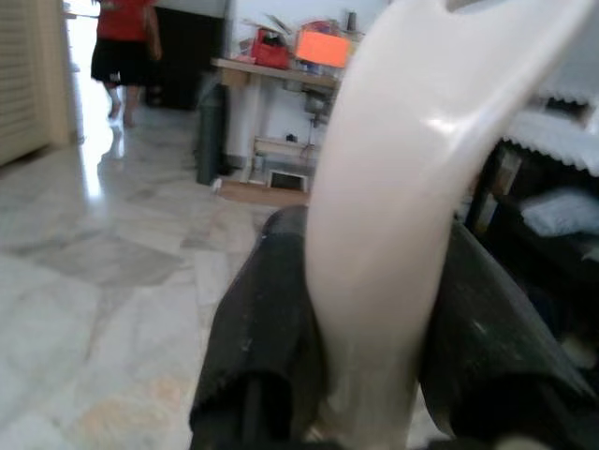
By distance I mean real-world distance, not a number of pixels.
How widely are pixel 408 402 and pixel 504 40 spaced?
0.07 m

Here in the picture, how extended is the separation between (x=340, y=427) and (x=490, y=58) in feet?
0.24

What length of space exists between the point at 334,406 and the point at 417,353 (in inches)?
0.70

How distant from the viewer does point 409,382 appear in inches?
2.63

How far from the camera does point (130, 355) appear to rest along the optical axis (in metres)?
1.03

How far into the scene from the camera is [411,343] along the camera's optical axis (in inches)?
2.42

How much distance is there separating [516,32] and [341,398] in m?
0.07

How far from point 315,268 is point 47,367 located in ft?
3.79

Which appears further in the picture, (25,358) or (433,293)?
(25,358)

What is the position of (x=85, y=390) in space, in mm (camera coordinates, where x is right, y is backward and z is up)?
(-520, -918, -412)

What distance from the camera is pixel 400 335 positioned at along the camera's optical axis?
0.197ft

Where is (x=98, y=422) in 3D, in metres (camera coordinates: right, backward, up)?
(-0.456, -0.859, -0.457)

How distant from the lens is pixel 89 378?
947mm

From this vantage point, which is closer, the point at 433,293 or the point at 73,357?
the point at 433,293

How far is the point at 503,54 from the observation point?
0.229ft

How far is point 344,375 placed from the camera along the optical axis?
0.06 meters

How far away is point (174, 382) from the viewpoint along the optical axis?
3.211 ft

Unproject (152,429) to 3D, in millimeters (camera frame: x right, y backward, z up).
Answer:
(-337, -863, -477)

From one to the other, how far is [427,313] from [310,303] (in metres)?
0.02

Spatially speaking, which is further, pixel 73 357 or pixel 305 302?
pixel 73 357

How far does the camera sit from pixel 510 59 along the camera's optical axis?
6.9 cm
